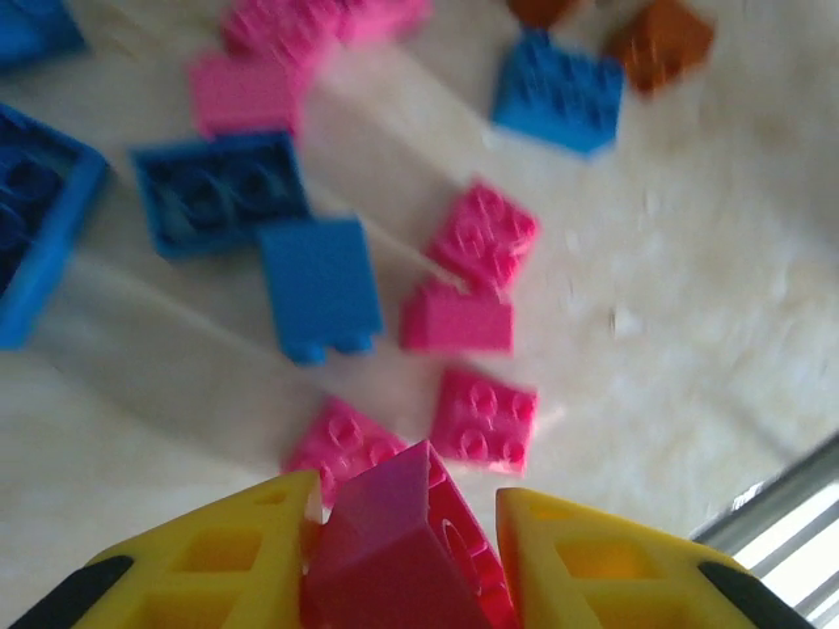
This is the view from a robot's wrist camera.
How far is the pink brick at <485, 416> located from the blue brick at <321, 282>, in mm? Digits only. 74
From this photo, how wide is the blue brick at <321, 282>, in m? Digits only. 0.031
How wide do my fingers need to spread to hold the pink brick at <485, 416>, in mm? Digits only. 35
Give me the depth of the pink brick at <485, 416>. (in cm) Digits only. 18.1
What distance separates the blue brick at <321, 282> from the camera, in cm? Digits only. 15.7
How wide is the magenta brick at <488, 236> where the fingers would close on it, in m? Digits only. 0.032
